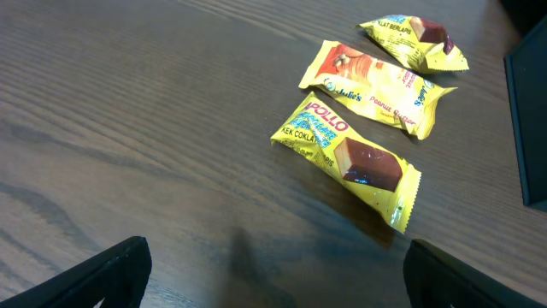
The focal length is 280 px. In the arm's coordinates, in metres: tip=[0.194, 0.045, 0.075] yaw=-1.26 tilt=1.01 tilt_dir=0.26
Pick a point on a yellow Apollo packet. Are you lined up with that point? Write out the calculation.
Yellow Apollo packet: at (373, 172)
Where the gripper would land, going straight down: (261, 283)
Offset right in the image ≈ 0.072 m
Offset up in the image ≈ 0.066 m
Image right, in the arm's axes = (cos(yaw), sin(yaw)) = (cos(-1.26), sin(-1.26)) = (0.306, -0.952)
Image up, in the arm's axes = (-sin(yaw), cos(yaw)) = (0.952, 0.306)
Move = offset right · image right + offset up · image up = 0.072 · (0.306, -0.952) + 0.066 · (0.952, 0.306) = (0.085, -0.048) m
New position = tip + move = (0.194, 0.045) + (0.085, -0.048) = (0.279, -0.003) m
Distance to move = √(0.085² + (-0.048)²) = 0.098 m
Lined up (within 0.02 m)? 0.098 ≥ 0.02, so no
